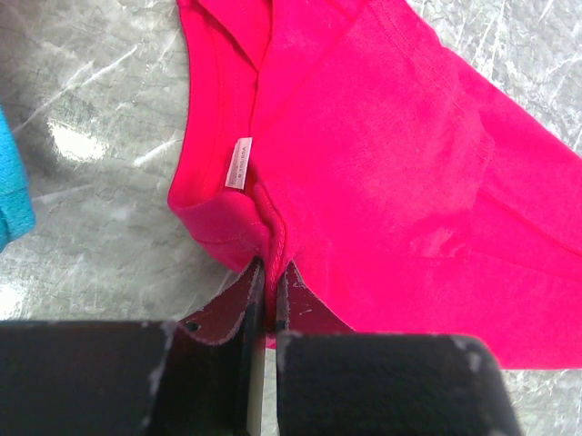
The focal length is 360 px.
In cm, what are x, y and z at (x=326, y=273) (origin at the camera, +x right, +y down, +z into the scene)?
(2.5, 3.6, 23.7)

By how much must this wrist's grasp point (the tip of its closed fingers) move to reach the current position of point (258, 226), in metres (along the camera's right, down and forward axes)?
(-0.008, -0.015, 0.008)

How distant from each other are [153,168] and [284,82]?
3.53 inches

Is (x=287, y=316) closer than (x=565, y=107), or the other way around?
(x=287, y=316)

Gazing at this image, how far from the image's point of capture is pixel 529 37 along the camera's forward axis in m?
0.342

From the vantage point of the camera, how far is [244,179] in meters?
0.192

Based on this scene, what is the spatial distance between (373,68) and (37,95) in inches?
7.60

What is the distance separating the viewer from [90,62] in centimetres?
16.5

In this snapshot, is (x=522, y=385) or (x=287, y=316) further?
(x=522, y=385)

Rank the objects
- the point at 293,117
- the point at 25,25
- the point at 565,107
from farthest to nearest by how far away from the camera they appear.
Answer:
the point at 565,107
the point at 293,117
the point at 25,25

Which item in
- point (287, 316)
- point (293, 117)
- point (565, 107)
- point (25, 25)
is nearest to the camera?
point (287, 316)

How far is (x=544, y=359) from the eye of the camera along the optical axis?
1.278 feet

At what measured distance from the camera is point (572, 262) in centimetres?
39.6

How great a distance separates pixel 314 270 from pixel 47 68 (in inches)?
6.86

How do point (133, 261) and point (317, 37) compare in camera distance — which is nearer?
point (133, 261)

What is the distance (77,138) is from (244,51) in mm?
97

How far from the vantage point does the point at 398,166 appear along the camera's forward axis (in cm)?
25.9

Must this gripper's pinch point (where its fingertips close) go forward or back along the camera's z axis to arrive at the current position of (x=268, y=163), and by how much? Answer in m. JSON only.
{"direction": "forward", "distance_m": 0.056}

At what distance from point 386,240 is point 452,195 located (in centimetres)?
7.5

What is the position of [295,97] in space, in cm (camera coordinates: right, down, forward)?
(0.3, -7.3, 21.2)

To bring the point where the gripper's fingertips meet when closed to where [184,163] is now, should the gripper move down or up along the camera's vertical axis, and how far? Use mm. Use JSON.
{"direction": "up", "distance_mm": 47}

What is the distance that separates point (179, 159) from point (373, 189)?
13.2 cm

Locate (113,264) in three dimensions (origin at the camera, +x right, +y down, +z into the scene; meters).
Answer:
(-0.089, 0.022, 0.178)

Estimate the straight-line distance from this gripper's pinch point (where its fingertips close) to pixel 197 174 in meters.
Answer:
0.071

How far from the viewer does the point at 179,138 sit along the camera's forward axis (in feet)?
0.619

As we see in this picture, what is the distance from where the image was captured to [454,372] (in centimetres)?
3.1

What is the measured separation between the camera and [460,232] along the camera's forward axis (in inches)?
11.45
